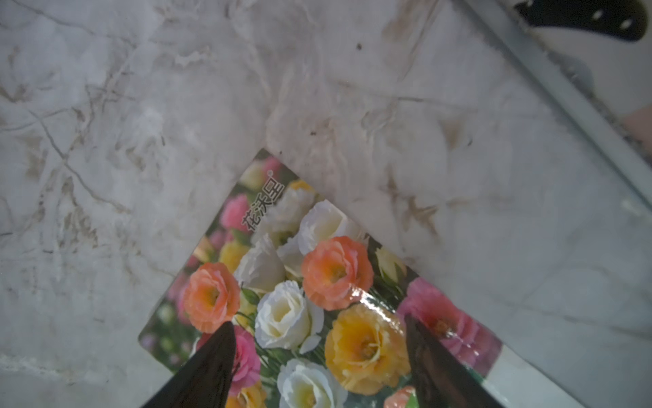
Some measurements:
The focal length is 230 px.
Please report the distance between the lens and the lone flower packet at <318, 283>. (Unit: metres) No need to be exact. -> Depth: 0.10 m.
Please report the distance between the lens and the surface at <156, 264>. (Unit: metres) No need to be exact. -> Depth: 0.13 m.
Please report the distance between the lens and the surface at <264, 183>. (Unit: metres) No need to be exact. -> Depth: 0.11 m.
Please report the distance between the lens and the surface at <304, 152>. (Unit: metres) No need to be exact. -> Depth: 0.11 m.
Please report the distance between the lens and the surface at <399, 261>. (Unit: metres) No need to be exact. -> Depth: 0.10 m.
